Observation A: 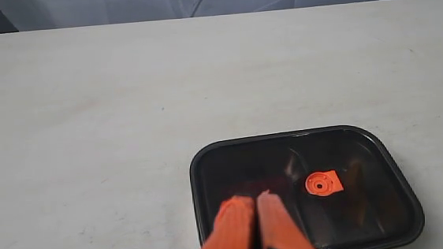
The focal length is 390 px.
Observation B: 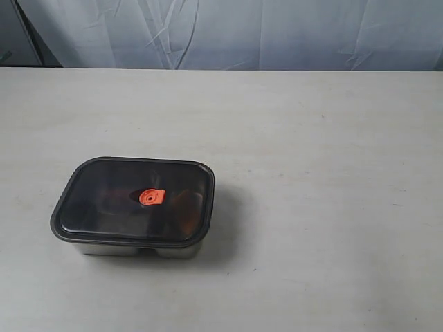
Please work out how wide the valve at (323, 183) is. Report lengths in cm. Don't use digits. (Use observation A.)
Four centimetres.
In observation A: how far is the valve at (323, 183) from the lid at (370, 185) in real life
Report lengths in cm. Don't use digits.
Eight centimetres.
